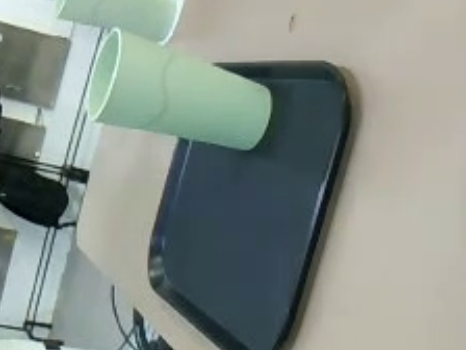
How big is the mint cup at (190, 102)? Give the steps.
Actual span ~ 17.1 cm
Opposite edges: (93, 70), (265, 127)
Apparent span = sqrt((265 - 93)**2 + (127 - 70)**2) = 181 px
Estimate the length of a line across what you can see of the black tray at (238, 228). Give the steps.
Actual span ~ 26.5 cm
Opposite edges: (206, 337), (285, 63)
Apparent span = sqrt((285 - 206)**2 + (337 - 63)**2) = 285 px
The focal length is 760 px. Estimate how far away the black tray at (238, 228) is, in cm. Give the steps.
Distance from the camera = focal length * actual span / apparent span = 760 * 26.5 / 285 = 70.7 cm
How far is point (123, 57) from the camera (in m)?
0.618
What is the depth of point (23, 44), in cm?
422.9
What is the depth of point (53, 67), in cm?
434.0
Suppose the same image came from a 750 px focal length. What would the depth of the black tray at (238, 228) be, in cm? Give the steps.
Distance from the camera = focal length * actual span / apparent span = 750 * 26.5 / 285 = 69.7 cm
